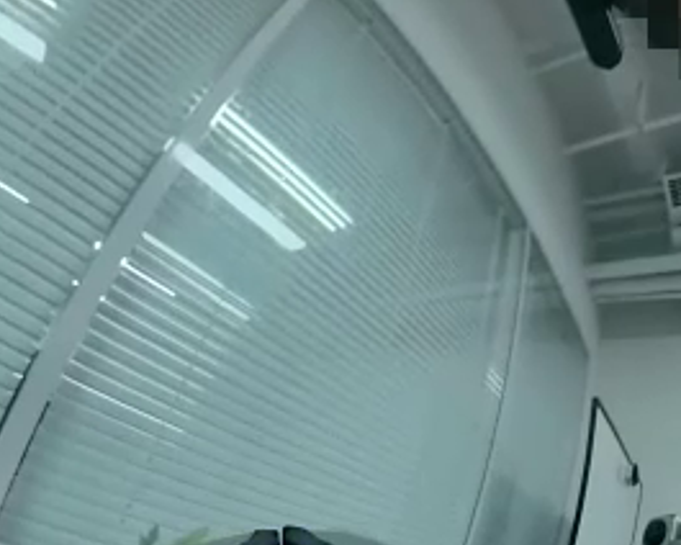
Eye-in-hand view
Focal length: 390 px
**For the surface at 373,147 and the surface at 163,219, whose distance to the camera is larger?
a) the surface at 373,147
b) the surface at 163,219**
a

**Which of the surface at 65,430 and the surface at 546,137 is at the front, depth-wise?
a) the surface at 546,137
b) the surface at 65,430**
b

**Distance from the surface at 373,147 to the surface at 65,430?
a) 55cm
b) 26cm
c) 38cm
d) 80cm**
d

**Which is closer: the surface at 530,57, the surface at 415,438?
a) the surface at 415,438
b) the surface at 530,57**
a

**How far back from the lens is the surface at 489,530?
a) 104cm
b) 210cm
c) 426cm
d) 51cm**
a

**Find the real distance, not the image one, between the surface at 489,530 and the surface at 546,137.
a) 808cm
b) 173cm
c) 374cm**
b

